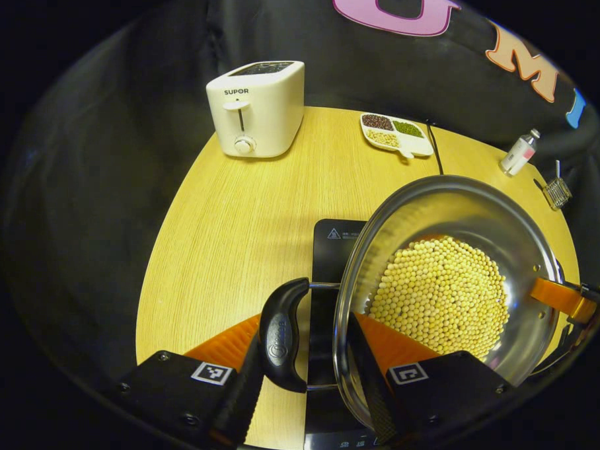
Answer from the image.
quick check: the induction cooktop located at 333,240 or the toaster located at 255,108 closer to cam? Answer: Pretty sure it's the induction cooktop.
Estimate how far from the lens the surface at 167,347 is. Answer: Estimated at 18.4 cm.
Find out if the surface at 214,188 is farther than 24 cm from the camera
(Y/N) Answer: Y.
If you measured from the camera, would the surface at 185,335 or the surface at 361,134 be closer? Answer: The surface at 185,335 is closest.
